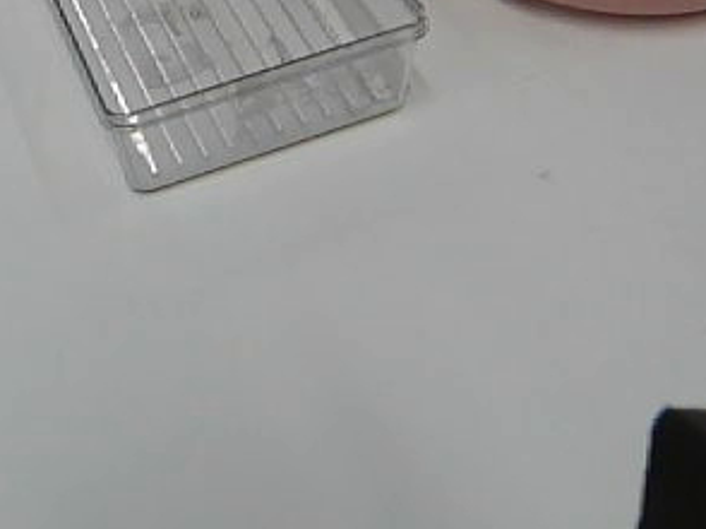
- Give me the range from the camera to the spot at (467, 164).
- 19 inches, roughly.
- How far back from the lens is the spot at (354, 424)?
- About 16 inches from the camera.
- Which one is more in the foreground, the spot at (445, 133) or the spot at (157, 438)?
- The spot at (157, 438), it seems.
